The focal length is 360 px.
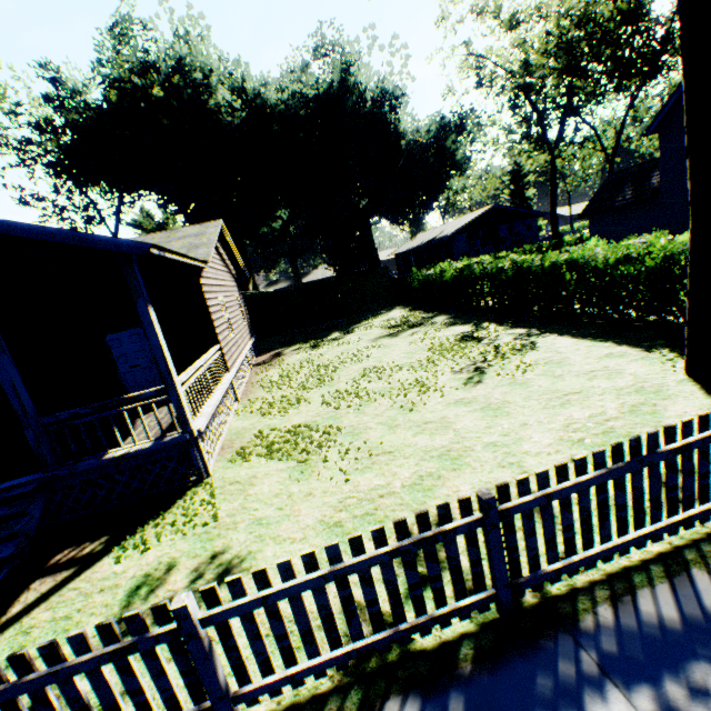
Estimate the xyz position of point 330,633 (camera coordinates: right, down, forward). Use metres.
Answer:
(-0.21, 2.34, 2.99)

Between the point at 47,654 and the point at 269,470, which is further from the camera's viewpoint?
the point at 269,470

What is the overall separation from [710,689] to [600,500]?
4.23 ft

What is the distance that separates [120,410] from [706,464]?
8472mm

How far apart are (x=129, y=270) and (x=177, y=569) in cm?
486

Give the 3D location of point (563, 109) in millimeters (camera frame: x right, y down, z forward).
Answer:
(21259, -25113, 36281)

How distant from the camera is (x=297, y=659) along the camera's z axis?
2975mm

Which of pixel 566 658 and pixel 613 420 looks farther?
pixel 613 420

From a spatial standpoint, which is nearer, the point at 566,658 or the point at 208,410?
the point at 566,658

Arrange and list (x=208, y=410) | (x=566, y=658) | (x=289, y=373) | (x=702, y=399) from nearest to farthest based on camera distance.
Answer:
1. (x=566, y=658)
2. (x=702, y=399)
3. (x=208, y=410)
4. (x=289, y=373)

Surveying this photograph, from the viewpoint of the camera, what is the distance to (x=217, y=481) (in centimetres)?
702

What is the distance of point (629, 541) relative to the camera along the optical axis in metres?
3.42

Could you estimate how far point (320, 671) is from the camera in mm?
2992

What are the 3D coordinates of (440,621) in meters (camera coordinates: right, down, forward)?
(0.75, 2.36, 3.15)

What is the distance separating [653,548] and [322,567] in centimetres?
354

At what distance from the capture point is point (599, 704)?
2.46m

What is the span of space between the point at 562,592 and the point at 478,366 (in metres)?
7.17

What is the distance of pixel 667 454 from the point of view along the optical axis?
10.9 ft

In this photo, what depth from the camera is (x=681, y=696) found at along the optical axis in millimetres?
2408

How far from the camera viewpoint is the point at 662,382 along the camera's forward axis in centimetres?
676

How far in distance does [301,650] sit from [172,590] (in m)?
2.13

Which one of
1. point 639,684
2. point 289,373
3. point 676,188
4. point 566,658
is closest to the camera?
point 639,684

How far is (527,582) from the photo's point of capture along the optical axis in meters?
3.26
